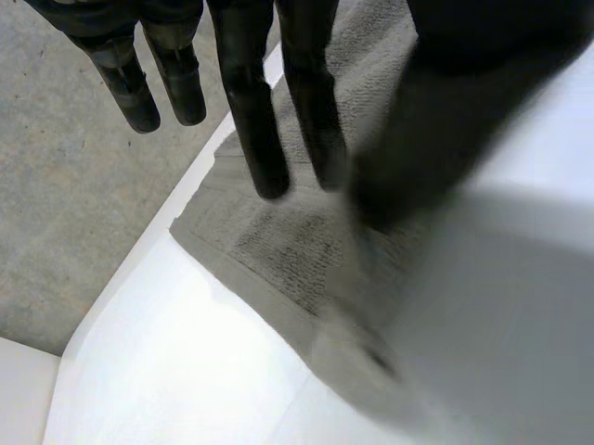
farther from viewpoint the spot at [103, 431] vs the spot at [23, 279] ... spot at [23, 279]
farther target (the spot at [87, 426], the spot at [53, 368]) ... spot at [53, 368]
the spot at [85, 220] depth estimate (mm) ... 587
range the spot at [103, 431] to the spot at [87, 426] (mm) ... 39
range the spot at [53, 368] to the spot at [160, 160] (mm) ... 365
